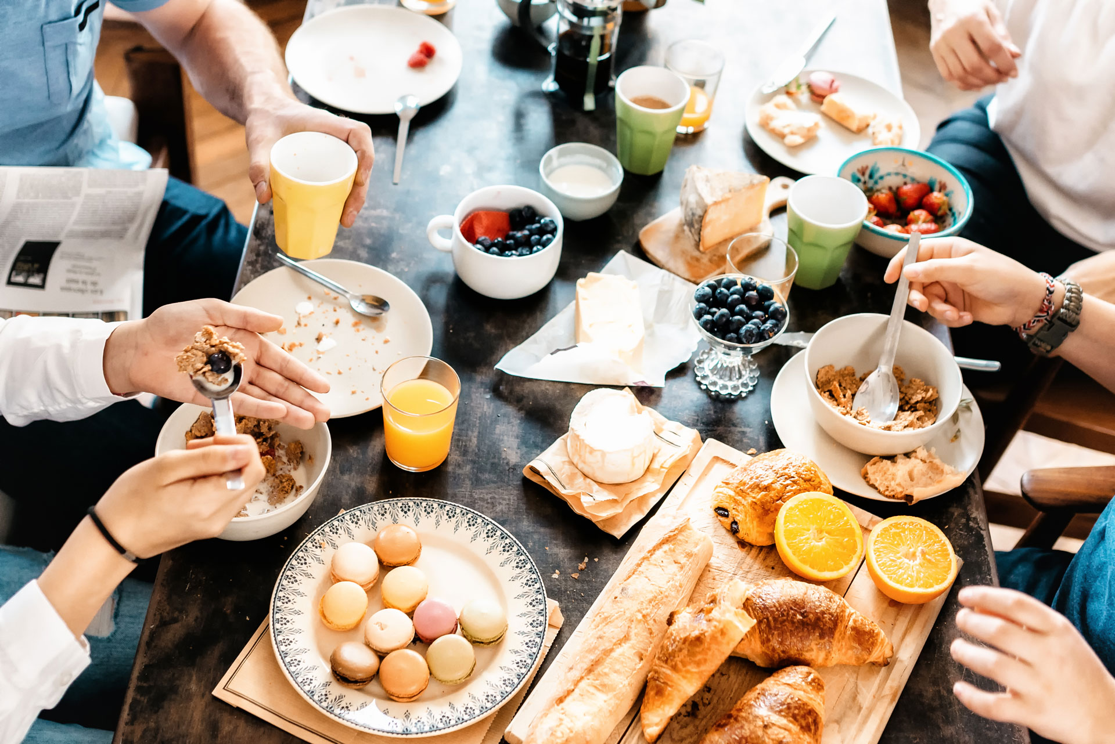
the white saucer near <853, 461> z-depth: 44.6 inches
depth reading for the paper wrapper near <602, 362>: 46.2 inches
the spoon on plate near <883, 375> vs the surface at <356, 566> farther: the spoon on plate near <883, 375>
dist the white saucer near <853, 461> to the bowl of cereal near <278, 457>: 21.6 inches
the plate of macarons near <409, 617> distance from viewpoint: 38.3 inches
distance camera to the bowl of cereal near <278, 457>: 42.5 inches
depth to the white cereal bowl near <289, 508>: 39.4 inches
